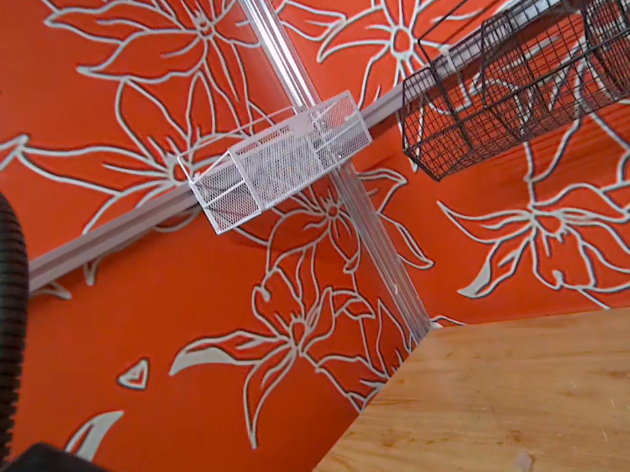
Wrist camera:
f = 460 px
Input: Which one is more in the foreground, pixel <367, 338> or pixel <318, 111>?
Options: pixel <318, 111> | pixel <367, 338>
Output: pixel <318, 111>
Input: Quick one: depth of pixel <164, 52>?
Options: 74.1 cm | 42.4 cm
Output: 74.1 cm
Input: pixel <246, 77> further from lens than pixel <487, 77>
Options: Yes | No
Output: Yes
Input: What is the depth value of pixel <439, 140>?
Options: 102.3 cm | 71.1 cm
Output: 71.1 cm
Input: I want to know how far pixel <367, 338> is from pixel <487, 77>.
Options: 46.4 cm | 22.9 cm
Output: 46.4 cm
Input: Are the camera and pixel <323, 3> separated by more than 30 cm?
Options: No | Yes
Output: Yes
Input: what is distance between pixel <439, 140> and pixel <246, 77>
Options: 21.0 cm | 35.3 cm
Output: 35.3 cm
